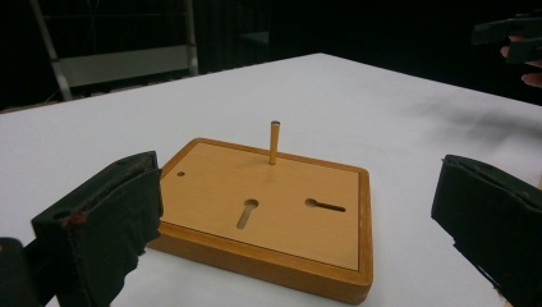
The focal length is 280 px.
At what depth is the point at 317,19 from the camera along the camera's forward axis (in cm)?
85.6

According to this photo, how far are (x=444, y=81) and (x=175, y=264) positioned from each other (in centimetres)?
70.1

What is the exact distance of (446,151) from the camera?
0.327m

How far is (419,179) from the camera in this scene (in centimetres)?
27.6

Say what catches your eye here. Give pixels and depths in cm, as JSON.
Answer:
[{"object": "board", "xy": [269, 211], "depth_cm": 19.7}]

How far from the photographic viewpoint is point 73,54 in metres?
1.573

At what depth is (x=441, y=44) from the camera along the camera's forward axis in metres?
0.625

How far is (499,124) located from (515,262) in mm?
446

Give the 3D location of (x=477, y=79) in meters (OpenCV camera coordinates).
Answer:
(0.445, -0.159, 0.593)

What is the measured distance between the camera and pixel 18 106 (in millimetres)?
1325

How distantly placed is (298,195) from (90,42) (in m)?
1.935

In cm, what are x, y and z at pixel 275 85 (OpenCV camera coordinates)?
(0.8, -12.3, 49.8)

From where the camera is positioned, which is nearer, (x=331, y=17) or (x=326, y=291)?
(x=326, y=291)

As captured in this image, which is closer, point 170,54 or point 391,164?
point 391,164

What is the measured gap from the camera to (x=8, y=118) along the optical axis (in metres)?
0.344

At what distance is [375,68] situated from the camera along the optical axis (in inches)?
25.21

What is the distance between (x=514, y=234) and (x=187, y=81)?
1.638ft

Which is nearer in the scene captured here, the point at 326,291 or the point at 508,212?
the point at 508,212
